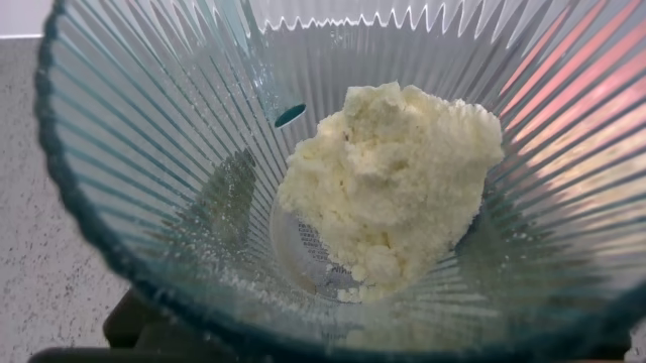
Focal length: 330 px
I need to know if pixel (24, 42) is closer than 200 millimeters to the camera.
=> No
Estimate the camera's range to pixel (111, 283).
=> ~264 millimeters
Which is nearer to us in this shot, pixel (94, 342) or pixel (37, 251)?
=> Pixel (94, 342)
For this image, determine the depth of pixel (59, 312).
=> ~263 millimeters
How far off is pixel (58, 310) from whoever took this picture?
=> ~264 millimeters
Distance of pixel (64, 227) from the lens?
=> ~293 millimeters
